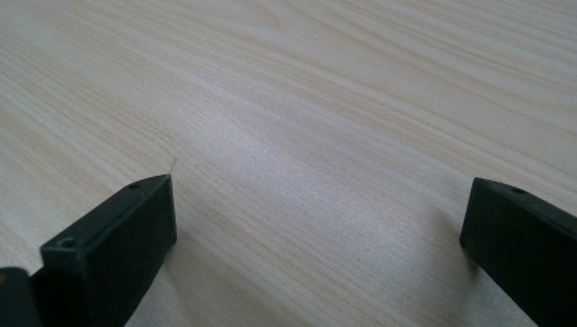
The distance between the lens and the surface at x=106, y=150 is 4 inches.
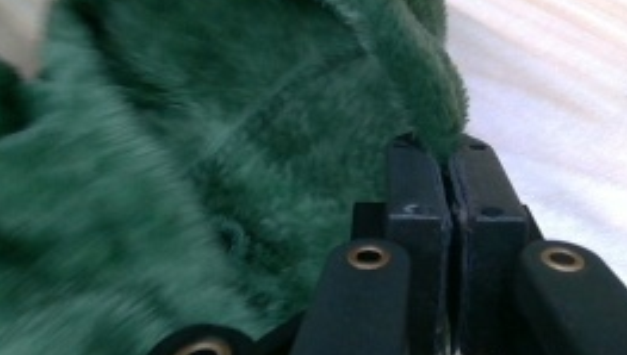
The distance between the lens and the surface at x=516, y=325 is 3 inches.
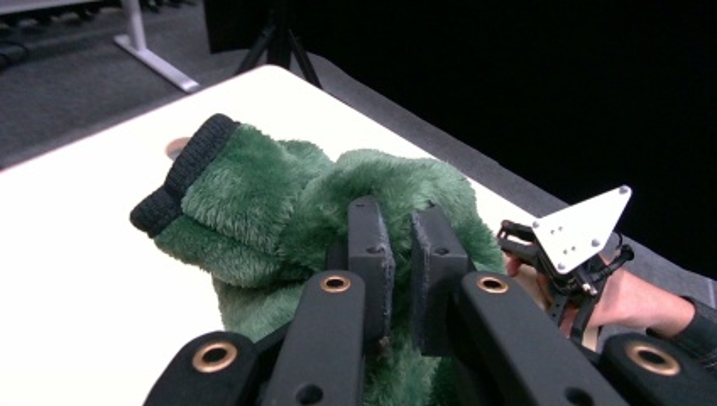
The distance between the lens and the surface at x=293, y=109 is 22 inches.
